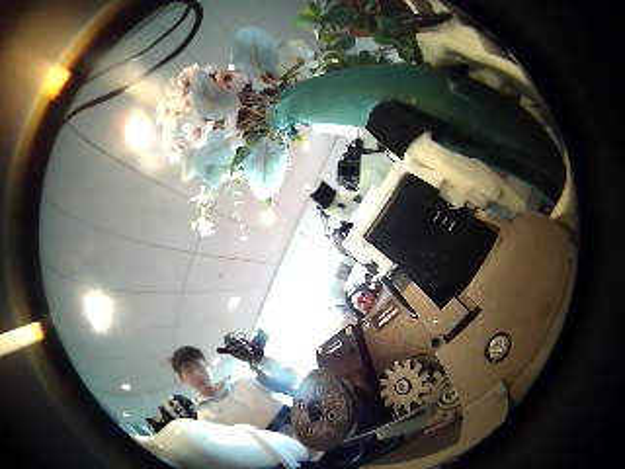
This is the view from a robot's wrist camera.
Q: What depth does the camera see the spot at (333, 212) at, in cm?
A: 16.6 cm.
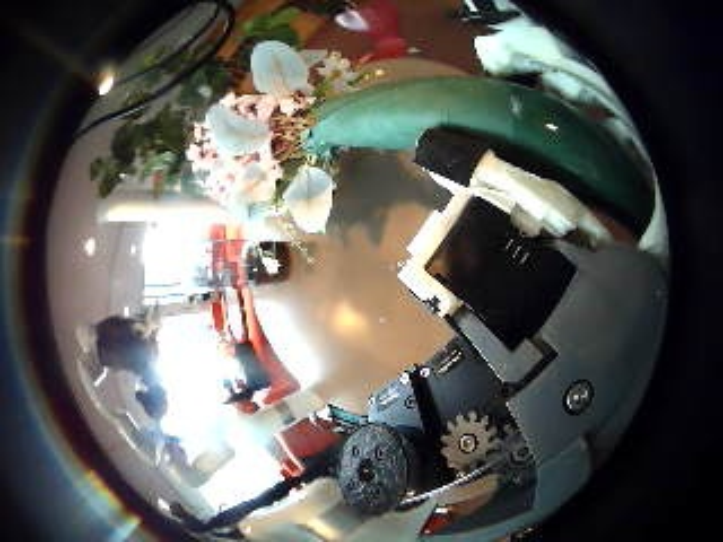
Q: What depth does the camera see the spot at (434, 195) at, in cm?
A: 20.6 cm.
